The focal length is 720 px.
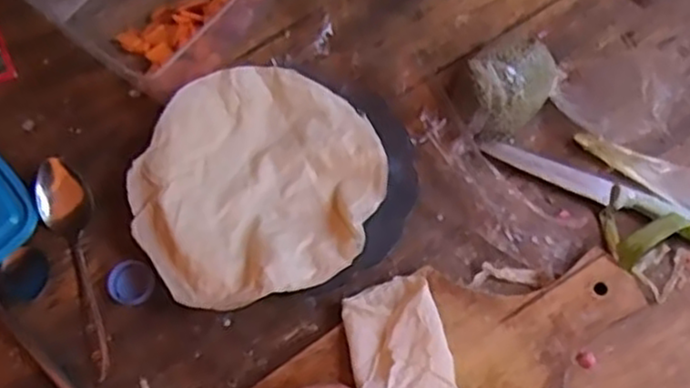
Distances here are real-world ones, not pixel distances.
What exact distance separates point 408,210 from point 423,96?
3.57 inches

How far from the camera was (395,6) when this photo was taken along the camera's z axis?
61.7 cm

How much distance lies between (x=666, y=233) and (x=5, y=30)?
21.68 inches

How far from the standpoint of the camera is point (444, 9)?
0.612m

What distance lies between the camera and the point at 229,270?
502mm

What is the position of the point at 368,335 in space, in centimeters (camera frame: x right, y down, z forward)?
(1.6, 9.8, 50.0)

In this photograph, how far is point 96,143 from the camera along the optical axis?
0.577 metres

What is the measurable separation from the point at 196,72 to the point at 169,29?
0.042 metres

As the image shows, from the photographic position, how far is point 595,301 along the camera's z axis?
513 millimetres

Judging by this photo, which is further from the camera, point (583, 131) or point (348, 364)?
point (583, 131)

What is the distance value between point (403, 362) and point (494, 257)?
110mm

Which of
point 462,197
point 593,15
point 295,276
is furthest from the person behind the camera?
point 593,15

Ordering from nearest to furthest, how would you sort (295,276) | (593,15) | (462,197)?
(295,276), (462,197), (593,15)

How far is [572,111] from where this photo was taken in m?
0.558

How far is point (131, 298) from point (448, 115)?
276mm

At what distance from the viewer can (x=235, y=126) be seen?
0.555 meters

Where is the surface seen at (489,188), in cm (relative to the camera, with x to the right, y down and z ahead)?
(10.7, -0.4, 53.5)

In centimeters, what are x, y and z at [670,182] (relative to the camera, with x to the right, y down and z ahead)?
(24.8, -0.9, 55.0)

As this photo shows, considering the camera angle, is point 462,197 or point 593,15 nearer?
point 462,197

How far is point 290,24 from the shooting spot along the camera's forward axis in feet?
2.008

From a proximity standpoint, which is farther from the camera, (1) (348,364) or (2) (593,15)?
(2) (593,15)

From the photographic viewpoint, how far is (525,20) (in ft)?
1.974

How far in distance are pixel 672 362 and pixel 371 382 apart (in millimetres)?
215
